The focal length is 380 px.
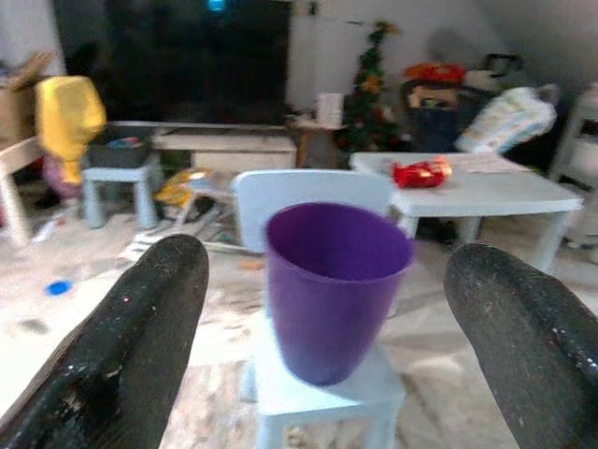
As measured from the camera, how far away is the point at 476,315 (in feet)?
0.28

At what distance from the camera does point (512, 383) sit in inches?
2.87

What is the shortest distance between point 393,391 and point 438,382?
423 millimetres

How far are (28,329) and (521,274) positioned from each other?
1.44 m

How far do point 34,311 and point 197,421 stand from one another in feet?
2.33

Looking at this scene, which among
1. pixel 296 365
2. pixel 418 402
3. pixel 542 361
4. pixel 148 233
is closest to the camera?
pixel 542 361

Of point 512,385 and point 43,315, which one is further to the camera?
point 43,315

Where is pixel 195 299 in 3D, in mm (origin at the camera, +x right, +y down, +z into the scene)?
(-24, 17, 85)

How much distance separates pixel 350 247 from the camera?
830 millimetres

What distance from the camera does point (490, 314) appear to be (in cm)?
8.0

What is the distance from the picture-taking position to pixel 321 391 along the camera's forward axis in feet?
2.42

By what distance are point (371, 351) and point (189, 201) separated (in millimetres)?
957

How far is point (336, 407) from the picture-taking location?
0.71 meters

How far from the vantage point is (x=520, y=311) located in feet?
0.23

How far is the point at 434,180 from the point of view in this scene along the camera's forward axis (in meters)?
1.22

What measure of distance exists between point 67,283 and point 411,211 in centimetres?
121.9

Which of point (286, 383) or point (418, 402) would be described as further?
point (418, 402)

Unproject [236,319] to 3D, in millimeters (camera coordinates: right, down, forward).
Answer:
(-212, 321, 1259)

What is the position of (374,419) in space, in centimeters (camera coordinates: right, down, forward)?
(14.9, 40.1, 77.0)

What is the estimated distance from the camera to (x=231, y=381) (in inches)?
41.21

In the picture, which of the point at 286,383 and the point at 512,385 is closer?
the point at 512,385

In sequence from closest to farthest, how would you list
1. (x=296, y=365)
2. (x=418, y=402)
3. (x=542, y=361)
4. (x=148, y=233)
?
(x=542, y=361) → (x=296, y=365) → (x=418, y=402) → (x=148, y=233)

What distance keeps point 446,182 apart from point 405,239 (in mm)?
683
